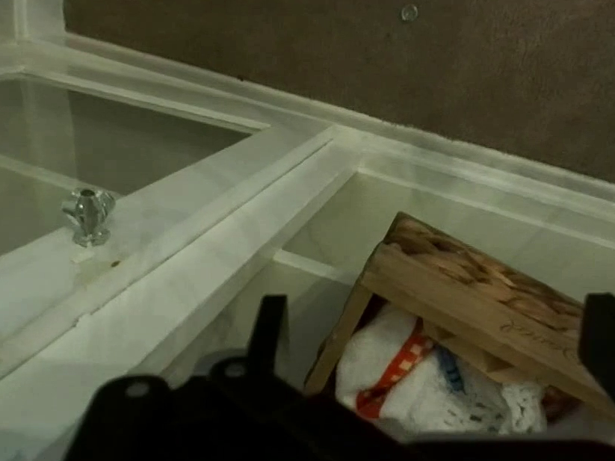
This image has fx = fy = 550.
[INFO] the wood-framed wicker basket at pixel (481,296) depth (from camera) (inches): 13.4
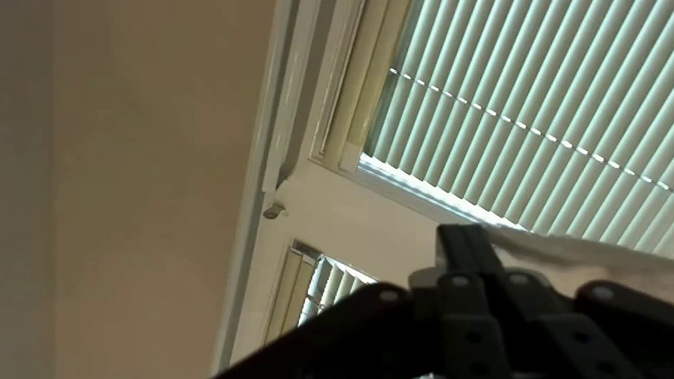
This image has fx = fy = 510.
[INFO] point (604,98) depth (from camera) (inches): 22.2
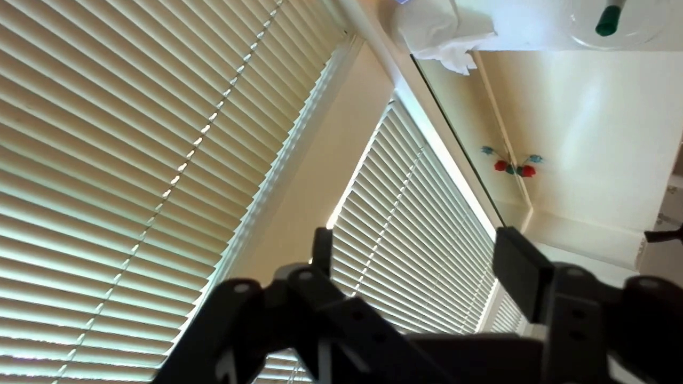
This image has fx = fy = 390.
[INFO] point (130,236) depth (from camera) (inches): 18.9
